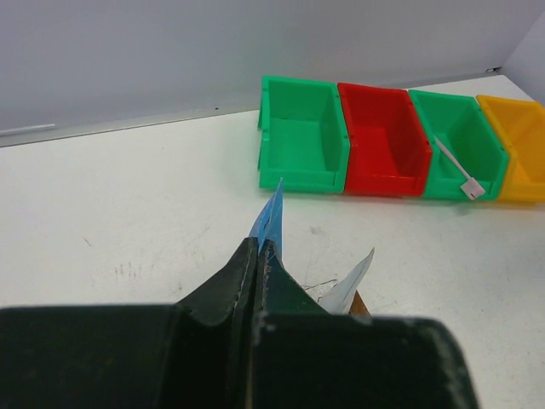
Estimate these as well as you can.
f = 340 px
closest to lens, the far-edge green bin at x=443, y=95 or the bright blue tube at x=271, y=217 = the bright blue tube
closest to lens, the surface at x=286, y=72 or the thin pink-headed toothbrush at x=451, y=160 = the thin pink-headed toothbrush at x=451, y=160
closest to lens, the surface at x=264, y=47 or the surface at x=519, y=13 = the surface at x=264, y=47
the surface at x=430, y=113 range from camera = 57.6 cm
